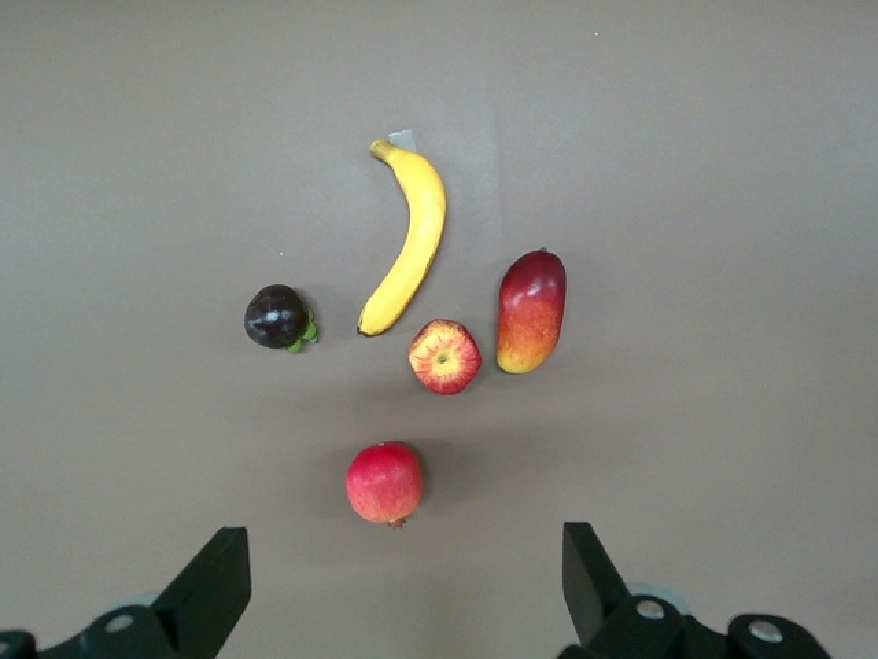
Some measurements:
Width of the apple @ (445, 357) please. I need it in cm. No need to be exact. 6 cm.
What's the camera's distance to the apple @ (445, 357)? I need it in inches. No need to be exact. 20 in.
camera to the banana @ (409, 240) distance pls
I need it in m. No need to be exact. 0.51 m.
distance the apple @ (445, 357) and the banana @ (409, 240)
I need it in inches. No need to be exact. 5 in.
